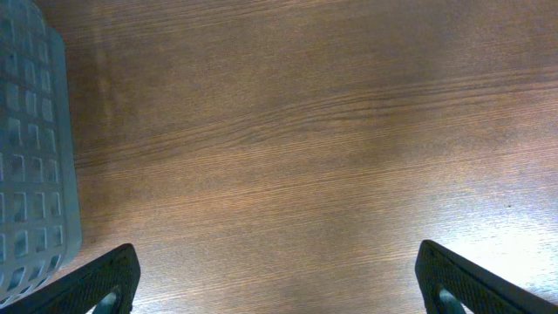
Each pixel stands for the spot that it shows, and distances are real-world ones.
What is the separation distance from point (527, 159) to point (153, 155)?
0.47 meters

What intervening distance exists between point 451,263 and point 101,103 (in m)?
0.42

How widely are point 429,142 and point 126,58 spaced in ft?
1.35

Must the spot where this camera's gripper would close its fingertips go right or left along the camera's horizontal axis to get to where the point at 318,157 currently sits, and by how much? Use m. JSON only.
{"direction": "right", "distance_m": 0.050}

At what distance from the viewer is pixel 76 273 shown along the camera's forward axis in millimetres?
71

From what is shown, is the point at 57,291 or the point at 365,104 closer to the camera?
the point at 57,291

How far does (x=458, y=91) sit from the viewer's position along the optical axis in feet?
1.16

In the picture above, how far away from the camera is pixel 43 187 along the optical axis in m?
0.30

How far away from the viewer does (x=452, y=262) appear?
77 mm

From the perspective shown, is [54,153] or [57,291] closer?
[57,291]

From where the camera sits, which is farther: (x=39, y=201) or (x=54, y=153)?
(x=54, y=153)

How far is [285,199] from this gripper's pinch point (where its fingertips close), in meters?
0.26

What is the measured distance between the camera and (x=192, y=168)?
1.178 feet

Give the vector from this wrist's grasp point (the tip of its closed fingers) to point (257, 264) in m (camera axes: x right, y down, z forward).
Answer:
(-0.026, 0.096, 0.247)

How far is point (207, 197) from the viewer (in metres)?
0.35

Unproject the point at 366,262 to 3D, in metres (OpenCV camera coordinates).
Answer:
(0.104, 0.126, 0.337)

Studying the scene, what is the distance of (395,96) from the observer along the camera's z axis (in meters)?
0.36

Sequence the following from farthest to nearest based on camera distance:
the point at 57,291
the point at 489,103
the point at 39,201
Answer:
the point at 489,103
the point at 39,201
the point at 57,291

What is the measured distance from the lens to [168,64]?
1.236ft

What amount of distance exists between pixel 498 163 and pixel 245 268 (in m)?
0.33

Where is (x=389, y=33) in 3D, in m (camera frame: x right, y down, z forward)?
(0.143, -0.161, 0.366)

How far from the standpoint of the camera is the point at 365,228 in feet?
1.12

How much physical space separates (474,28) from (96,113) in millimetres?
507

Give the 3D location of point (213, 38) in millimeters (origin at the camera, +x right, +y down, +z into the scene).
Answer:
(-89, -159, 378)

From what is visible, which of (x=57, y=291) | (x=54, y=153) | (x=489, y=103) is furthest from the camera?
(x=489, y=103)

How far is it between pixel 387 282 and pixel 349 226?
7.8 centimetres

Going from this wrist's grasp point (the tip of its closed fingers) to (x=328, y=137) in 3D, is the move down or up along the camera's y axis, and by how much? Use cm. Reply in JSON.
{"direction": "up", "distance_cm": 5.9}
